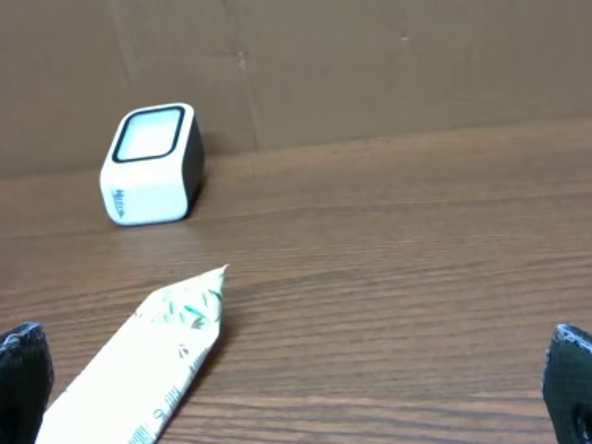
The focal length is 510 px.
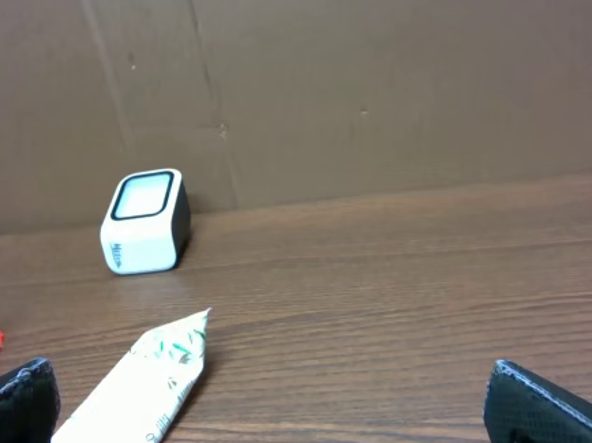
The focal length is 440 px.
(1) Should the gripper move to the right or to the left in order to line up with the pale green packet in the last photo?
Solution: left
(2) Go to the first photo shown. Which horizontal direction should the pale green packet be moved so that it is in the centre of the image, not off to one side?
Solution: right
